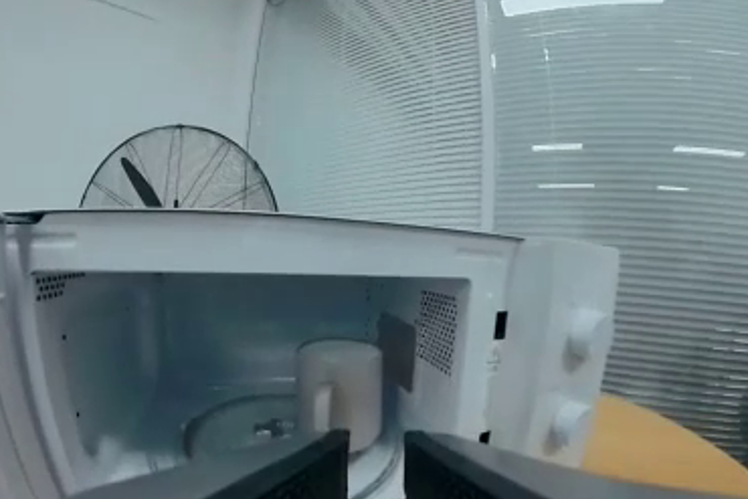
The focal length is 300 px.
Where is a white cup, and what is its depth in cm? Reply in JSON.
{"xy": [338, 372], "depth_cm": 24.6}
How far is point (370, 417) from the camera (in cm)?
26.5
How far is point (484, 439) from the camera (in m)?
0.239
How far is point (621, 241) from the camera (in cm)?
59.5
